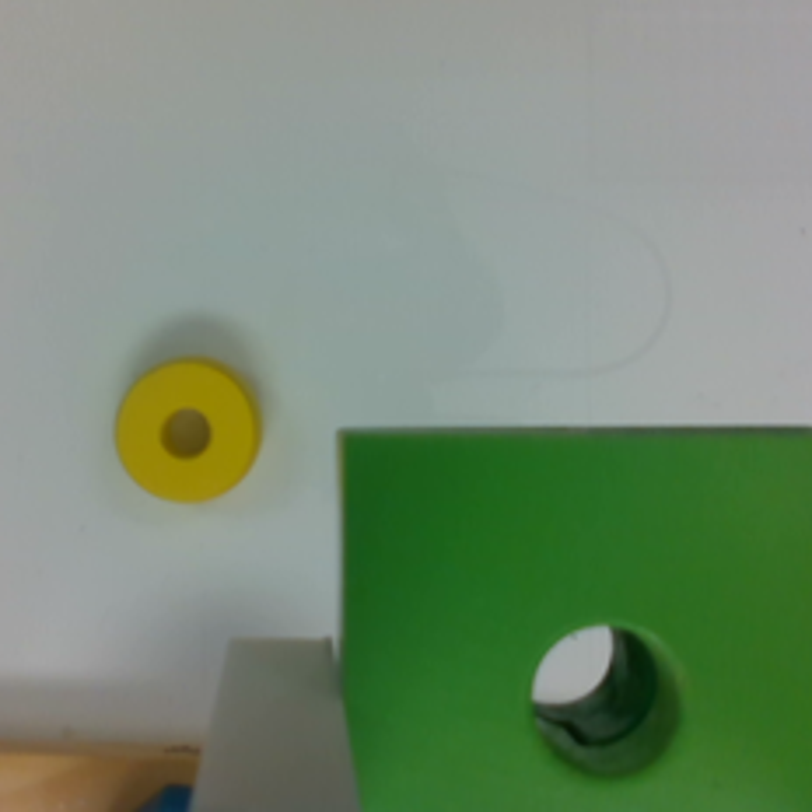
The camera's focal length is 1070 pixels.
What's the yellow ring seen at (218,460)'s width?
Around 1.8 inches.

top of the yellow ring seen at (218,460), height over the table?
Around 0.7 inches.

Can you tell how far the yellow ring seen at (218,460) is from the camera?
Around 13.4 inches.

